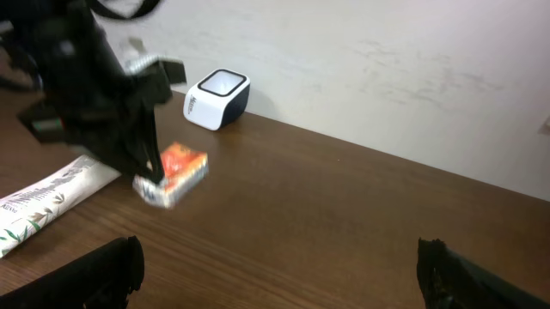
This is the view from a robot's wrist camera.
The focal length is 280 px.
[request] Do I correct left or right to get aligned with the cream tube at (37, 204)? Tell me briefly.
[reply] Left, judging by the image.
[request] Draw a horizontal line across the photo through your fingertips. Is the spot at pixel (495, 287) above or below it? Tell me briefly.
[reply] In the photo, the spot at pixel (495, 287) is below the fingertips.
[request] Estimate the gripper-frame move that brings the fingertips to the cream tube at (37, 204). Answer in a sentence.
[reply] Move the gripper 0.232 m to the left, 0.087 m down and 0.152 m forward.
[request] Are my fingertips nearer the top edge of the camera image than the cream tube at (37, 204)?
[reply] No.
